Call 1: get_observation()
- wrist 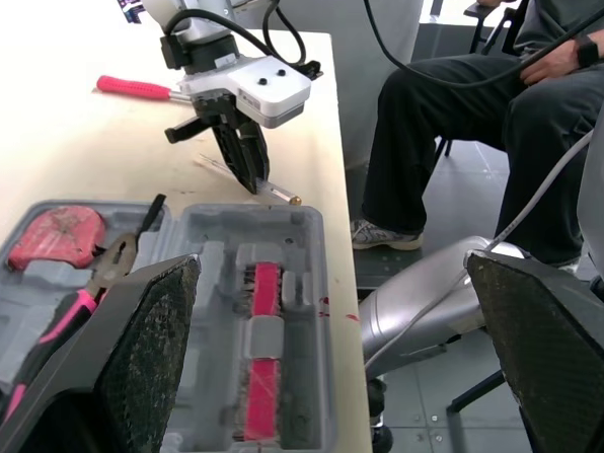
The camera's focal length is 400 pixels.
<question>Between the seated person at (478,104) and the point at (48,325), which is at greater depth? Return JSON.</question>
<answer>{"estimate": "seated person at (478,104)"}</answer>
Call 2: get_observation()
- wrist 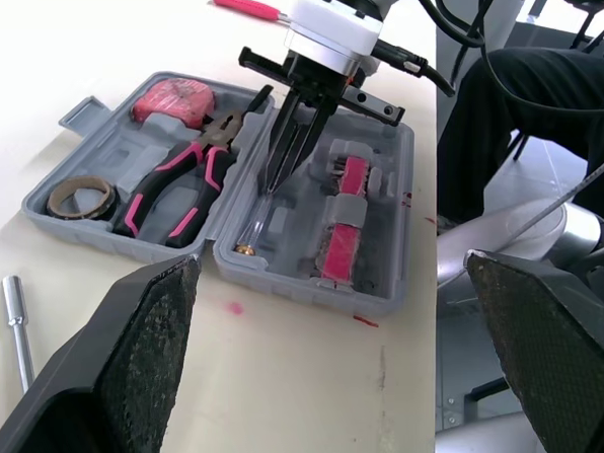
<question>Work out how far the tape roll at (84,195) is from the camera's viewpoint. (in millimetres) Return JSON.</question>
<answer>{"estimate_mm": 264}</answer>
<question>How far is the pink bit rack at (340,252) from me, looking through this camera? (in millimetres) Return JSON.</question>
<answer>{"estimate_mm": 252}</answer>
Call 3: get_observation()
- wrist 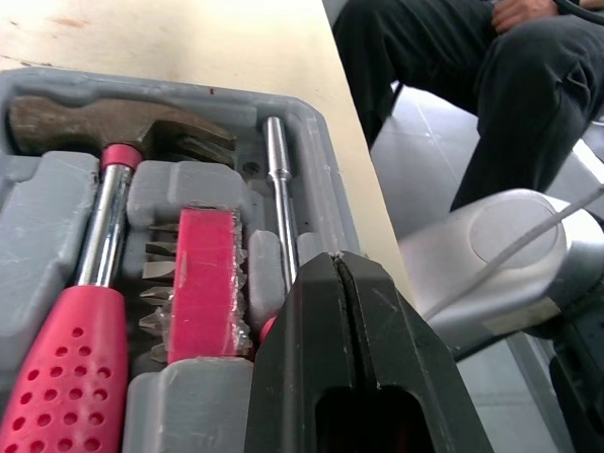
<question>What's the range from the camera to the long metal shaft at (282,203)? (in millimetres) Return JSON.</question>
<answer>{"estimate_mm": 135}</answer>
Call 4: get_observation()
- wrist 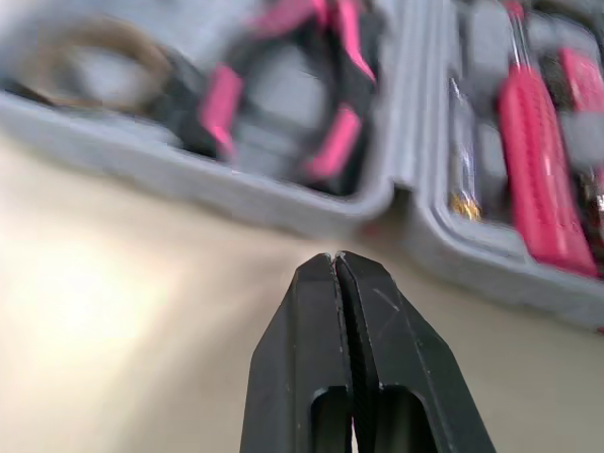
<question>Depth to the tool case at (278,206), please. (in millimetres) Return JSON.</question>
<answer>{"estimate_mm": 107}</answer>
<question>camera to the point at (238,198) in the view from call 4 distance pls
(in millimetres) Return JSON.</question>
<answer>{"estimate_mm": 108}</answer>
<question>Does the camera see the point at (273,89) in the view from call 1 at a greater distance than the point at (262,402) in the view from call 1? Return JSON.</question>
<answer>{"estimate": true}</answer>
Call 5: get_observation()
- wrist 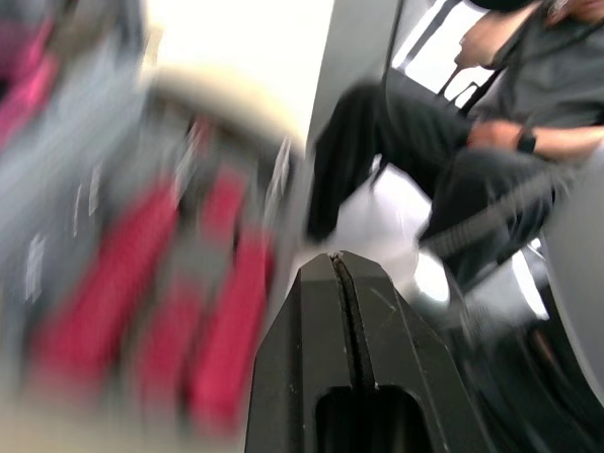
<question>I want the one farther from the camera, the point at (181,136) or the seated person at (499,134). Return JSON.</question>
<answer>{"estimate": "seated person at (499,134)"}</answer>
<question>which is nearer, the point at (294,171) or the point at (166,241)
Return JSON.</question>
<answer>{"estimate": "point at (166,241)"}</answer>
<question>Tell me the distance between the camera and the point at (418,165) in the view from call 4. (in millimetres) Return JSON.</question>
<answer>{"estimate_mm": 118}</answer>
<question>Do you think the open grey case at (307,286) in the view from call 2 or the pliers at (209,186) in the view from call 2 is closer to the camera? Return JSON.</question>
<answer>{"estimate": "open grey case"}</answer>
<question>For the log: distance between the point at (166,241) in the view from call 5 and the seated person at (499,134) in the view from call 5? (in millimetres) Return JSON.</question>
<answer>{"estimate_mm": 921}</answer>
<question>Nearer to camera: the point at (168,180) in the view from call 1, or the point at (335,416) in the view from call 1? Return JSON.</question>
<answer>{"estimate": "point at (335,416) in the view from call 1"}</answer>
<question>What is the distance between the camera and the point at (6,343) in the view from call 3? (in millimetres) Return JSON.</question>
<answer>{"estimate_mm": 89}</answer>
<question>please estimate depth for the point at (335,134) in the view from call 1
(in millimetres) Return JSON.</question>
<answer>{"estimate_mm": 449}</answer>
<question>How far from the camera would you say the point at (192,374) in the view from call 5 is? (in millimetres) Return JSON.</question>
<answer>{"estimate_mm": 151}</answer>
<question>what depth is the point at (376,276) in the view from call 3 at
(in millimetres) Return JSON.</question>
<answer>{"estimate_mm": 77}</answer>
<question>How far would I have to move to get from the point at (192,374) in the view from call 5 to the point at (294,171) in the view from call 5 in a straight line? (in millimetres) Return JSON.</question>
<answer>{"estimate_mm": 139}</answer>
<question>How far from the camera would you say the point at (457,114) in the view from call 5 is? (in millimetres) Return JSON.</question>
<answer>{"estimate_mm": 933}</answer>
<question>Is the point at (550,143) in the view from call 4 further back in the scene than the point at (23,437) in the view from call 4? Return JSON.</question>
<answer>{"estimate": true}</answer>
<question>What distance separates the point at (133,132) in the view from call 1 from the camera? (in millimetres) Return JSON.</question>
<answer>{"estimate_mm": 441}</answer>
